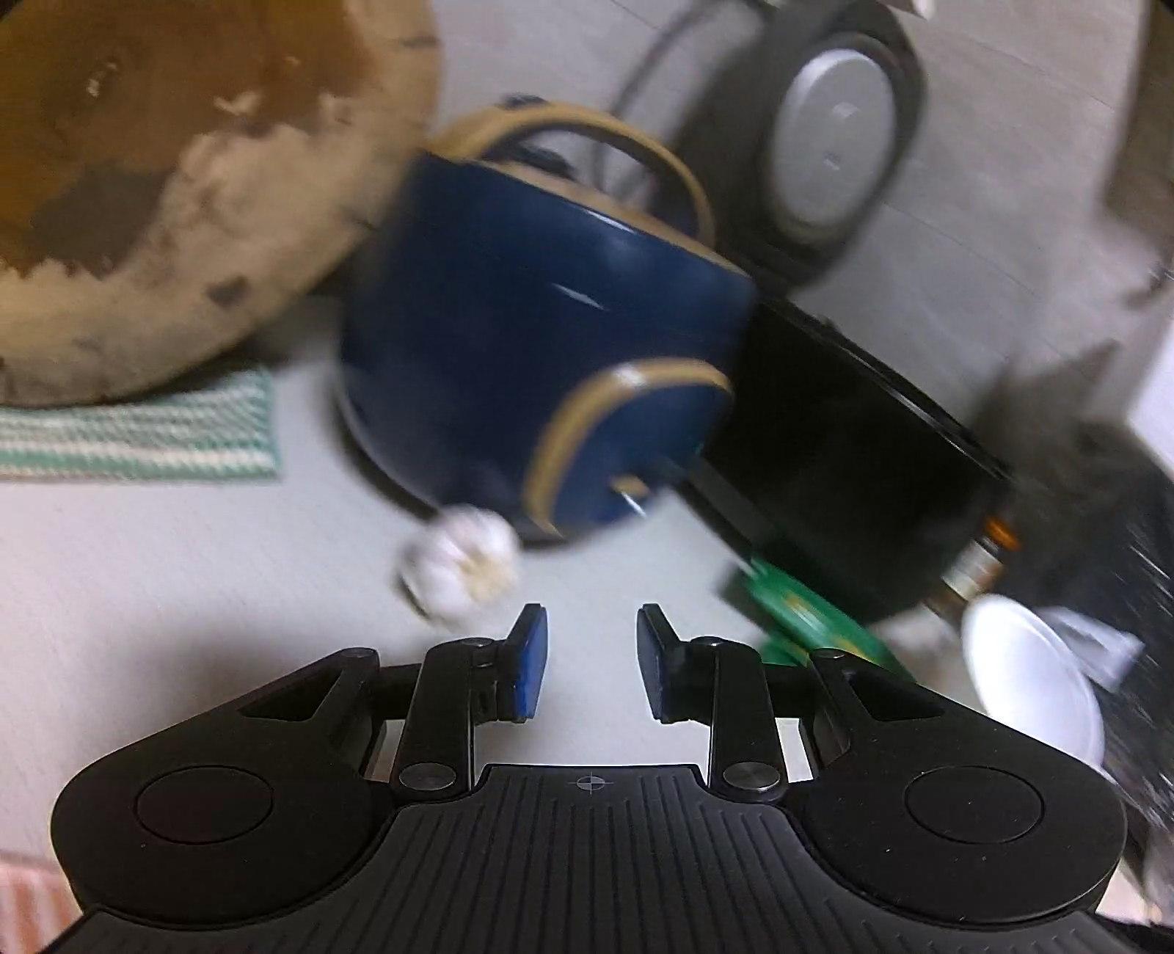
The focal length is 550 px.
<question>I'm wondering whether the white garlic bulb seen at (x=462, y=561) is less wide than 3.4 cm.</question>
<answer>no</answer>
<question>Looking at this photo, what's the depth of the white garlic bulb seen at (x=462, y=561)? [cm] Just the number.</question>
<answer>22.6</answer>
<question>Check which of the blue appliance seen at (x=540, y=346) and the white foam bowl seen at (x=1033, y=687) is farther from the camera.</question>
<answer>white foam bowl</answer>
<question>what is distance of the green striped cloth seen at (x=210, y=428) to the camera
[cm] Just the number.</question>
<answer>24.8</answer>
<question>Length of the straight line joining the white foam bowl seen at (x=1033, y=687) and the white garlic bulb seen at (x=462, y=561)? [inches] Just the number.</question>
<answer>15.6</answer>
